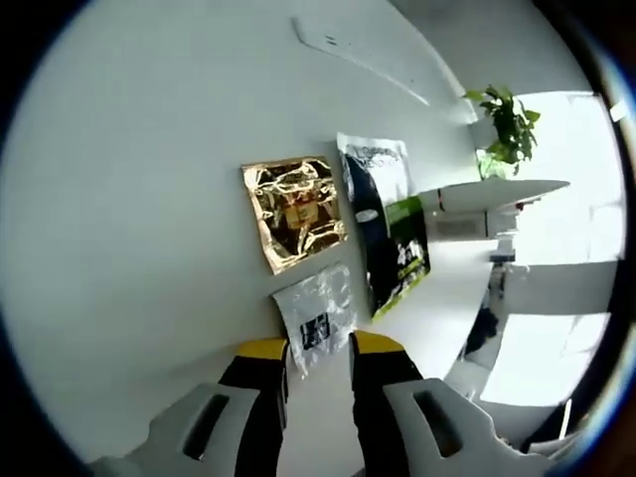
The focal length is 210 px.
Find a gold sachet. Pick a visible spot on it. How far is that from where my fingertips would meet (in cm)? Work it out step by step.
Where the fingertips would meet: at (317, 319), depth ≈ 12.4 cm
Gold sachet: at (292, 191), depth ≈ 12.1 cm
Forward = object depth − fingertip depth = 12.1 − 12.4 = -0.3 cm
Right of the fingertips ≈ -1.5 cm
Down from the fingertips ≈ -7.8 cm
Straight-line distance = √(forward² + right² + down²) = √((-0.3)² + (-1.5)² + (-7.8)²) = 7.9 cm
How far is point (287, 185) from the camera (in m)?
0.119
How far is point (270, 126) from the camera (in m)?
0.118
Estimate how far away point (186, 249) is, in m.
0.089
